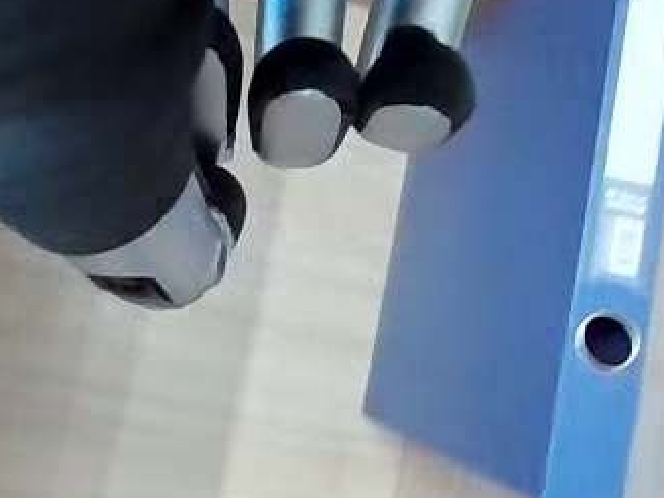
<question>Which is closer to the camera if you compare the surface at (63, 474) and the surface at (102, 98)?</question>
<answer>the surface at (102, 98)</answer>
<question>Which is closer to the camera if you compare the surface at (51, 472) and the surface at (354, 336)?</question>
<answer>the surface at (51, 472)</answer>
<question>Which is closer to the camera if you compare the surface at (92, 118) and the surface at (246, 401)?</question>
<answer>the surface at (92, 118)</answer>
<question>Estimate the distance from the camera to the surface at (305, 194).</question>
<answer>19.6 inches</answer>
